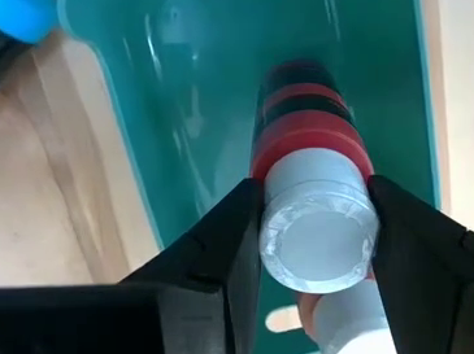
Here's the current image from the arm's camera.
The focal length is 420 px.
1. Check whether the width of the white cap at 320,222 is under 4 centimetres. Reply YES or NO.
YES
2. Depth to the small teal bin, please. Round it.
about 18 centimetres
